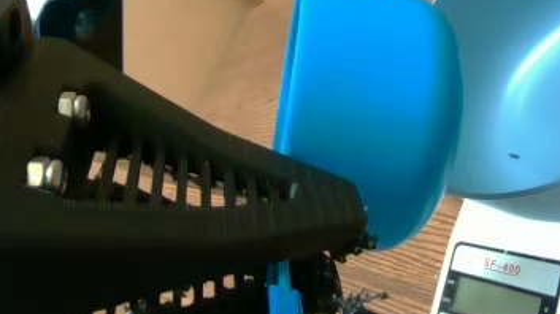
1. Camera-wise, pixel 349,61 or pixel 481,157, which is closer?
pixel 349,61
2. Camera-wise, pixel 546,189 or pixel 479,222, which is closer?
pixel 546,189
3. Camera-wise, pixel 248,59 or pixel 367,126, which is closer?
pixel 367,126
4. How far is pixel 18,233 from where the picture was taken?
7 cm
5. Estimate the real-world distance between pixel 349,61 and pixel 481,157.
19 cm
